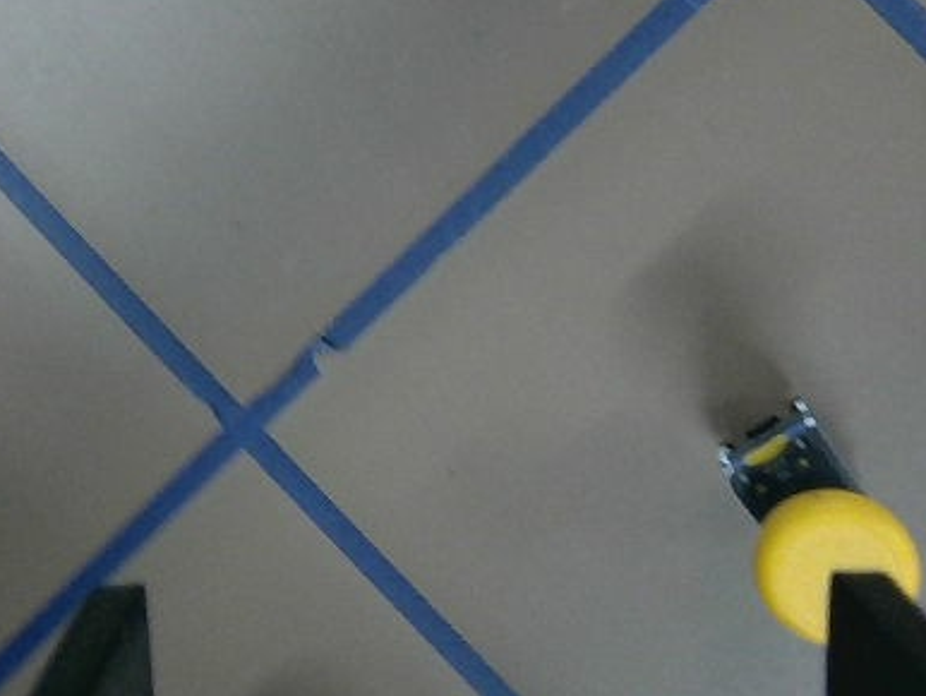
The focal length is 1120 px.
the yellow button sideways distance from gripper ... 95 mm right.
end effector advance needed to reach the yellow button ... 119 mm.
